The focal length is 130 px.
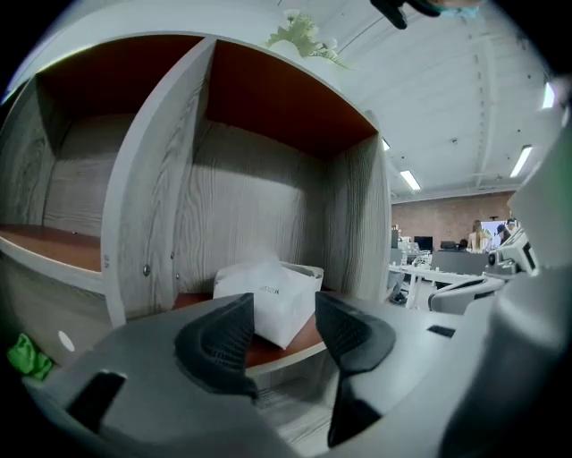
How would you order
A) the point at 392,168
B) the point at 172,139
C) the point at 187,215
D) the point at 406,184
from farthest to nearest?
the point at 406,184 > the point at 392,168 > the point at 187,215 > the point at 172,139

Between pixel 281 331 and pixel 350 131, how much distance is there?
0.870 feet

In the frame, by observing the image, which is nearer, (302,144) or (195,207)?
(195,207)

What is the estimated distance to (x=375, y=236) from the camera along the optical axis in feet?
0.55

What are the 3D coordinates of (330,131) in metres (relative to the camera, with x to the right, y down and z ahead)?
(0.069, -0.155, 0.178)

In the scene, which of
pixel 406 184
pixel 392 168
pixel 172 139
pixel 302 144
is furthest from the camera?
pixel 406 184

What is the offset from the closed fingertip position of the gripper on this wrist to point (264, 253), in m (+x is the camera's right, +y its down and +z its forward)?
(-0.041, -0.016, 0.097)

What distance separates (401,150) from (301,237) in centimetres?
312.4

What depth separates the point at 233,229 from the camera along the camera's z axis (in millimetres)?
185

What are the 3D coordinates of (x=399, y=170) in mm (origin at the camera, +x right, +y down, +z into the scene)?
(2442, -1284, 2274)

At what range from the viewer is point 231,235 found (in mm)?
183

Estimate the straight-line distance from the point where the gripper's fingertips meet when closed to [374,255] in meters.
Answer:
0.13

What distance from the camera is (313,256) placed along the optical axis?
0.25 m

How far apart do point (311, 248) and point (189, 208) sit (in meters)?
0.21

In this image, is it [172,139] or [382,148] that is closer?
[172,139]

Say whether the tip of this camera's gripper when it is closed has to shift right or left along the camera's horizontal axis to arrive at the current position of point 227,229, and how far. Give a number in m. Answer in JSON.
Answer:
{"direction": "left", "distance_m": 0.091}

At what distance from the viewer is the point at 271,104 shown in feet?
0.46

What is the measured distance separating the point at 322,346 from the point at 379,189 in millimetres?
204

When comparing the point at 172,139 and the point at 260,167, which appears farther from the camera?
the point at 260,167

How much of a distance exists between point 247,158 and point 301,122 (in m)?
0.10

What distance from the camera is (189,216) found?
15.6 centimetres

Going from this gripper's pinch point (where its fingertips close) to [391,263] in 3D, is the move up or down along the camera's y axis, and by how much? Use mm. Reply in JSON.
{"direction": "down", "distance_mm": 438}

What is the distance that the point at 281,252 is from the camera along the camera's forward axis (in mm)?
221

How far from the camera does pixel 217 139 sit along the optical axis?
0.17 metres

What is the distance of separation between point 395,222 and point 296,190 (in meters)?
5.03

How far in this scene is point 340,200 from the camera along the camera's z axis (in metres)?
0.23

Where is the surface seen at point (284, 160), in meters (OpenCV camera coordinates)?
(-0.003, -0.123, 0.224)
